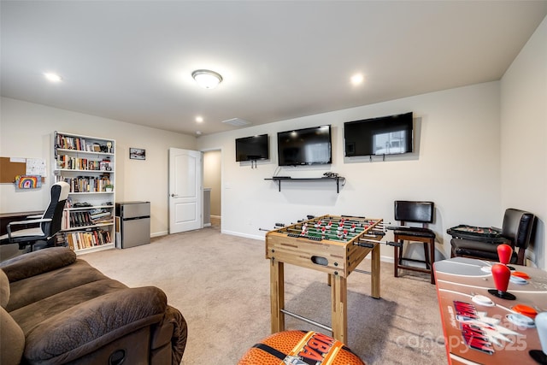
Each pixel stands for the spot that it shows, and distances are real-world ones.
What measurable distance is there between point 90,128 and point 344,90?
4.58 metres

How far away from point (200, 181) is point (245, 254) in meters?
2.86

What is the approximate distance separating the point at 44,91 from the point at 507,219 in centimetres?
588

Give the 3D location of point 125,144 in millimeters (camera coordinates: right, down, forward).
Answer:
(-3096, -785, 4637)

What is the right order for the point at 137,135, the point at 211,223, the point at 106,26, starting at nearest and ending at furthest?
the point at 106,26 → the point at 137,135 → the point at 211,223

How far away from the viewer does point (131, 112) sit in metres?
4.00

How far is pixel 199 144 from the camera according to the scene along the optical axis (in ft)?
19.8

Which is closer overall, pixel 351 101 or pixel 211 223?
pixel 351 101

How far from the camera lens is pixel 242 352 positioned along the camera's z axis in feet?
5.31

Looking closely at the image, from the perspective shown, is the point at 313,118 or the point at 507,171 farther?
the point at 313,118

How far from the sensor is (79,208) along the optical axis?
386 centimetres

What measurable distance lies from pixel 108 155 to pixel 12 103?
1.37m

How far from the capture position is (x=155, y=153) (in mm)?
5156

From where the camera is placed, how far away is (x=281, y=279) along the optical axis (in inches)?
72.2

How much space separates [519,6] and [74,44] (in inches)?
145

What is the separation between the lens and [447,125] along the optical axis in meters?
3.05

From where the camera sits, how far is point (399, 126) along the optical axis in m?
3.23

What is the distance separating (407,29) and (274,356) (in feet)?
8.23

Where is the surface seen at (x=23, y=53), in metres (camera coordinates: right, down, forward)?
(-2.47, -1.28, 2.20)

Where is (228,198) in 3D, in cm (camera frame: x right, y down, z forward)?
(-108, 39, 534)

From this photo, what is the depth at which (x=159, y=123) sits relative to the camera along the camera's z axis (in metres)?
4.74

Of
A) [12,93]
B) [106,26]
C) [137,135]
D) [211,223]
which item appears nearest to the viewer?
[106,26]
